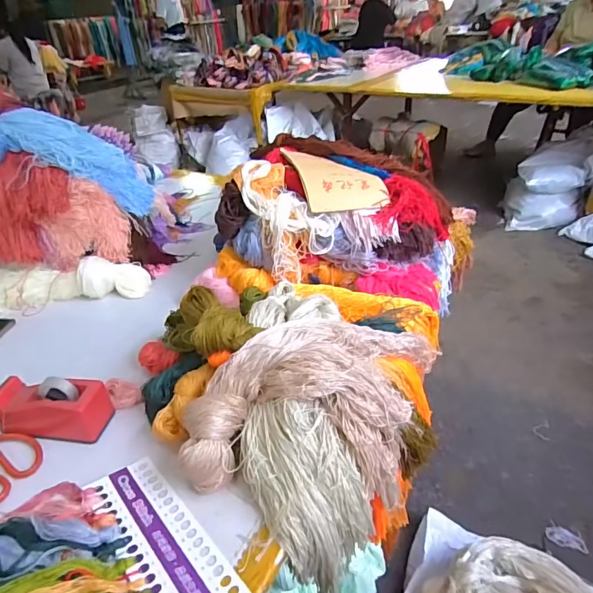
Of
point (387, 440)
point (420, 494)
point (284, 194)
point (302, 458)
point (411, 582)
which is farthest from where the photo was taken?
point (420, 494)

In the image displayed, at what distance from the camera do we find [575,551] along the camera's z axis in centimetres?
110.2

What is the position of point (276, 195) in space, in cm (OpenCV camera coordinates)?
(-3.3, -16.8, 74.6)

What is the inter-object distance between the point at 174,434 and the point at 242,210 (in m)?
0.388

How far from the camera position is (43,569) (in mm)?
444

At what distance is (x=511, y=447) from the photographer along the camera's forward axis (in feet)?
4.361

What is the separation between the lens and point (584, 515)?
45.62 inches

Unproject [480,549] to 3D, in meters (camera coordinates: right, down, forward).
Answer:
(0.395, 0.541, 0.965)

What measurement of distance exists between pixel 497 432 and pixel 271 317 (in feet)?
3.480

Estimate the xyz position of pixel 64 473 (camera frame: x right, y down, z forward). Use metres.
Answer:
(-0.298, 0.227, 0.567)

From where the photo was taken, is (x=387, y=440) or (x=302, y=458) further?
(x=387, y=440)

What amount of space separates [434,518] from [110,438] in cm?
86.4

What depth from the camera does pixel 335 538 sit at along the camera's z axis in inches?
19.34

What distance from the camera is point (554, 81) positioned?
2.349 meters

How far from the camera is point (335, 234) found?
2.594ft

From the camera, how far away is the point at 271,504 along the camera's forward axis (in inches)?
19.29

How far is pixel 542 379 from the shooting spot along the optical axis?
63.38 inches

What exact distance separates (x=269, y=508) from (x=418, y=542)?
2.551 feet

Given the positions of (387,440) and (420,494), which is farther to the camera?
(420,494)

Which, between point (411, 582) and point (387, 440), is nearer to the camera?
point (387, 440)

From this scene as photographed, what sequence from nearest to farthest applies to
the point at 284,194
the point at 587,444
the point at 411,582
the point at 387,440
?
the point at 387,440 → the point at 284,194 → the point at 411,582 → the point at 587,444

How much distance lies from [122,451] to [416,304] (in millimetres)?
509

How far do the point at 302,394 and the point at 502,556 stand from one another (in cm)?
75.4
